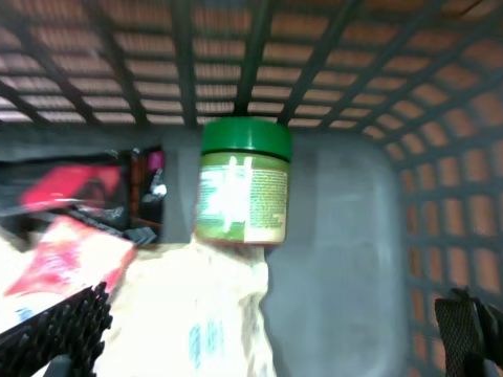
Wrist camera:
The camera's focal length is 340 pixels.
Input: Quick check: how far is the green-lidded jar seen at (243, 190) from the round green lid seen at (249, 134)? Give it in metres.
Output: That's roughly 0.04 metres.
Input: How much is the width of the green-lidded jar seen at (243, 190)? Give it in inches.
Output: Close to 2 inches.
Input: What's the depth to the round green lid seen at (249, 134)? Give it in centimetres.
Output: The camera is 22 centimetres from the round green lid seen at (249, 134).
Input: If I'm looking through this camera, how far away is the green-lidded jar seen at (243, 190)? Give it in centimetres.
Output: Looks like 21 centimetres.
